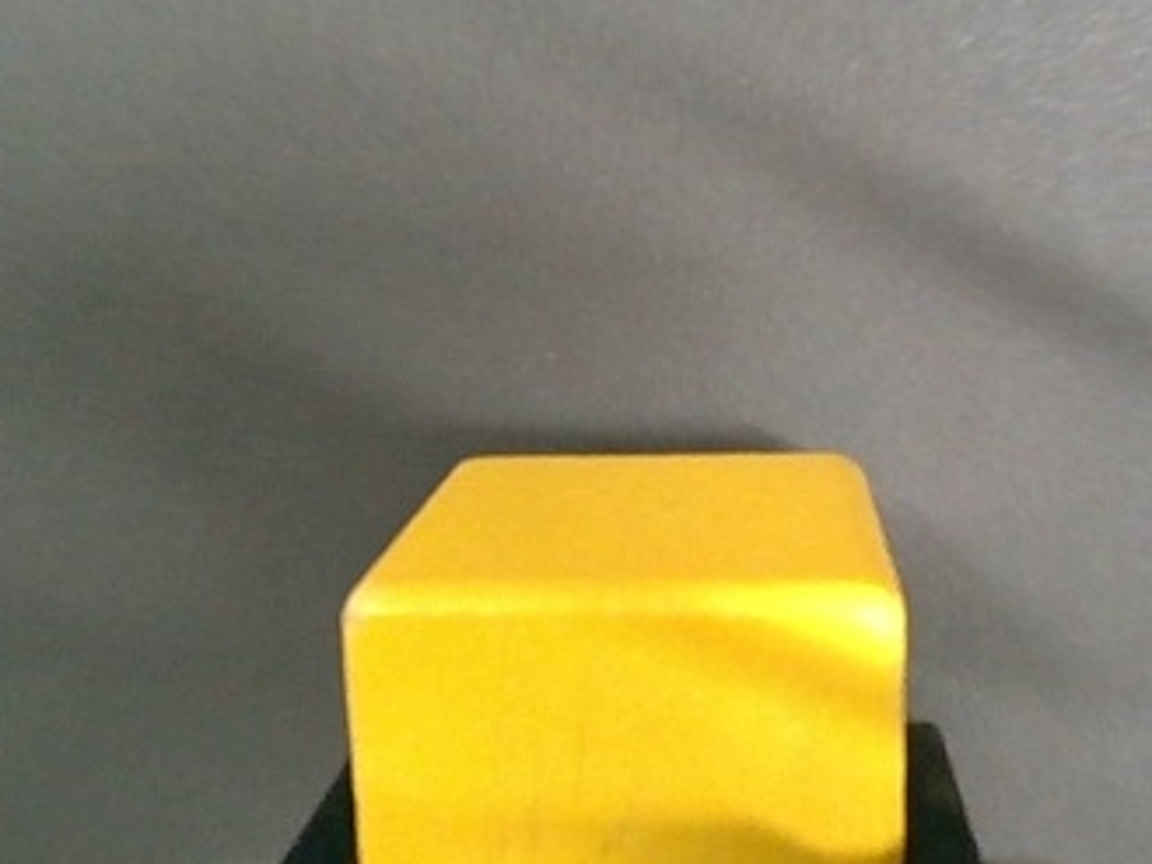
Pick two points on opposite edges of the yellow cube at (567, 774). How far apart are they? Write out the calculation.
Physical size ≈ 4.9 cm
Endpoints: (356, 777), (903, 770)
Apparent size = √((903 - 356)² + (777 - 770)²) = 547 px
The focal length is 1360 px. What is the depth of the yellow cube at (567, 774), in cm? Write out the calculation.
Distance from the camera = focal length · physical size / apparent size = 1360 · 4.9 / 547 = 12.2 cm
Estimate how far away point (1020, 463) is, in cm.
18.3
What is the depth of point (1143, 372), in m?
0.181
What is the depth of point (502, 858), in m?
0.121
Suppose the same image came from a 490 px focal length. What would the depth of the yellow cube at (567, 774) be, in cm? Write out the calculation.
Distance from the camera = focal length · physical size / apparent size = 490 · 4.9 / 547 = 4.4 cm
